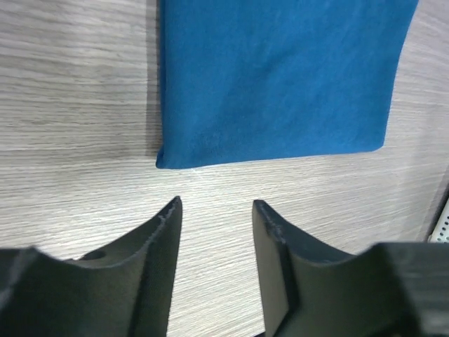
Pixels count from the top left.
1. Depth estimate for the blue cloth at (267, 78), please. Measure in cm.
approx. 19.5 cm
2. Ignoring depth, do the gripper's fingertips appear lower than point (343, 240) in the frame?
no
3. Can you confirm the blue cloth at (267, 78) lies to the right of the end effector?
yes
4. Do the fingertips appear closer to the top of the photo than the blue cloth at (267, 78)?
no
